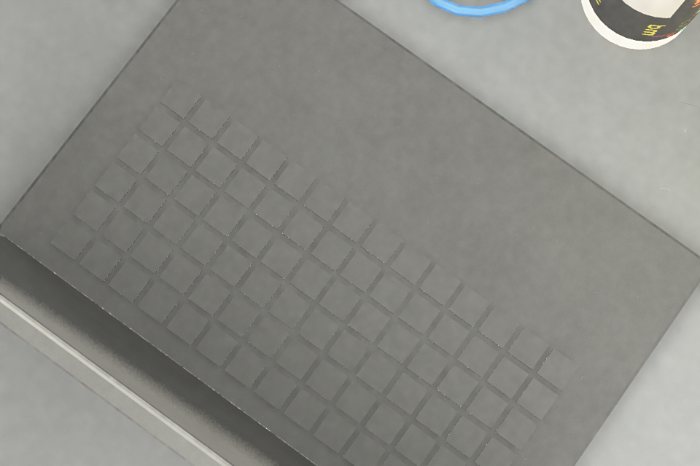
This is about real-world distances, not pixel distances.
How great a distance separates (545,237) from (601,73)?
0.101 metres

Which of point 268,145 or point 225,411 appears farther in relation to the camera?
point 268,145

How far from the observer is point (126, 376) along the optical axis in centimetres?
57.2

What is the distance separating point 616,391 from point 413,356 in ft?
0.356

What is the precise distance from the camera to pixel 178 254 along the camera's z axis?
2.433 ft

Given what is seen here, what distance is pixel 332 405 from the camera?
2.405 feet

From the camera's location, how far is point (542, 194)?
29.75 inches

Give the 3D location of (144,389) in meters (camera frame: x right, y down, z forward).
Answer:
(-0.083, 0.064, 0.572)

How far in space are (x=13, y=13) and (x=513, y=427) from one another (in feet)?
1.155

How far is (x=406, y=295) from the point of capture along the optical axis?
743mm

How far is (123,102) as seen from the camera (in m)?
0.755

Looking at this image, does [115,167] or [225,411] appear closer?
[225,411]

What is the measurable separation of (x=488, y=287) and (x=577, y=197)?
0.069 meters

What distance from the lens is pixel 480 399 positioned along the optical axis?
73.6cm

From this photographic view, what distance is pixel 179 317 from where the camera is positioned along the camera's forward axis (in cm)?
73.6

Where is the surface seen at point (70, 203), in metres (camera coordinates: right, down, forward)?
(-0.148, -0.016, 0.745)
